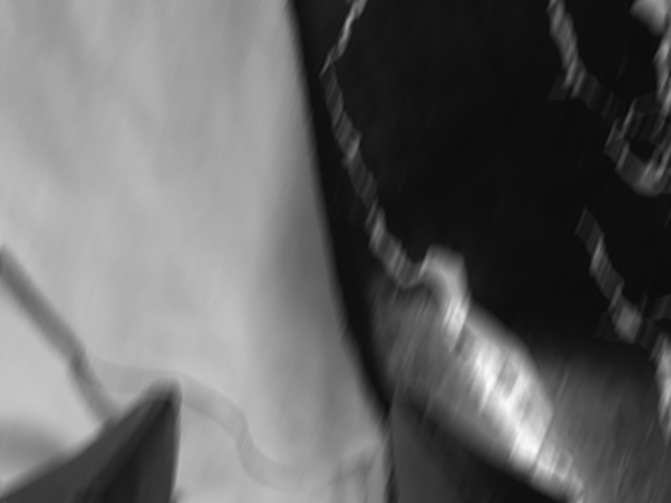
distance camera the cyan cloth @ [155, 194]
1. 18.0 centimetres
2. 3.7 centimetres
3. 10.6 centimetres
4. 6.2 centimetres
1

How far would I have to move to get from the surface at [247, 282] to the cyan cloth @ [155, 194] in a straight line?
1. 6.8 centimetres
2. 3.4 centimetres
2

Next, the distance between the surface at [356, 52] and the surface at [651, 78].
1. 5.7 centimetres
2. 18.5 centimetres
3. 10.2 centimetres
1

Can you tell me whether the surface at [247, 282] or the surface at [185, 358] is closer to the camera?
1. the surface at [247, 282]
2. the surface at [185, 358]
1

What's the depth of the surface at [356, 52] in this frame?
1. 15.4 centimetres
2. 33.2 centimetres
1

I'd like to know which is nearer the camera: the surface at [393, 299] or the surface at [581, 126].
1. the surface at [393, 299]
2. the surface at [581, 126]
2

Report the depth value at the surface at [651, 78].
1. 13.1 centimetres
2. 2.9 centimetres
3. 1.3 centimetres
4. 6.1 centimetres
1

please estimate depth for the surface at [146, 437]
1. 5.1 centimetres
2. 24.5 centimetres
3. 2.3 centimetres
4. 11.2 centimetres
4

